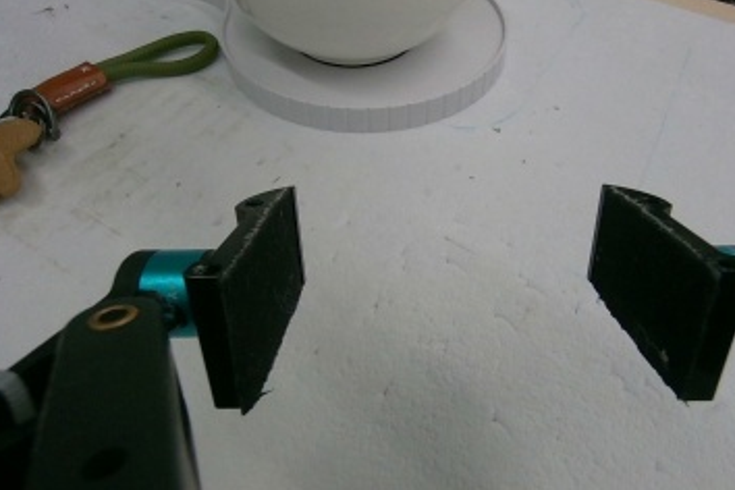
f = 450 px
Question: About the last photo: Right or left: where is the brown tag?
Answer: Left

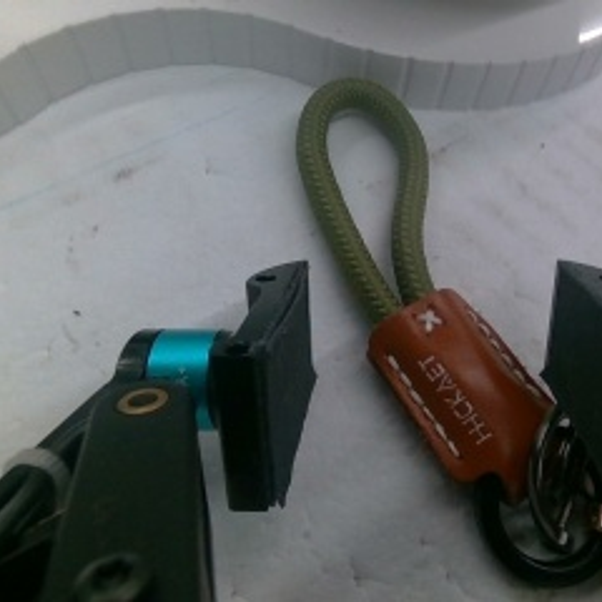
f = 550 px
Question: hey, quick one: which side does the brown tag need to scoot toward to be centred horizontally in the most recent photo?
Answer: Left

